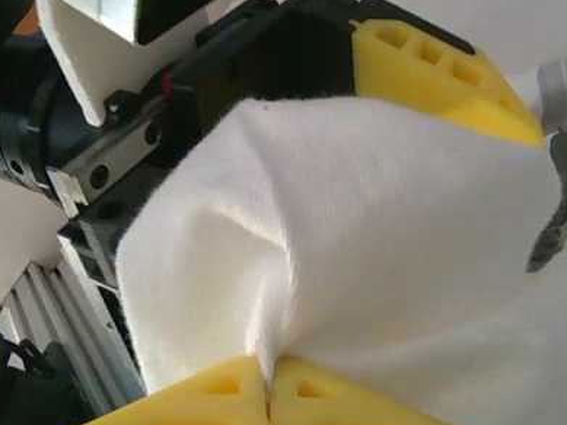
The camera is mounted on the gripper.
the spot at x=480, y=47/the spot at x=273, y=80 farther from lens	the spot at x=480, y=47
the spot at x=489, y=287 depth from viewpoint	4.7 inches
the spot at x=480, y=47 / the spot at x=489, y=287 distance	12.4 inches
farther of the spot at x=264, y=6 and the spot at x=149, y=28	the spot at x=264, y=6
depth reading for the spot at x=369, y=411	2.9 inches
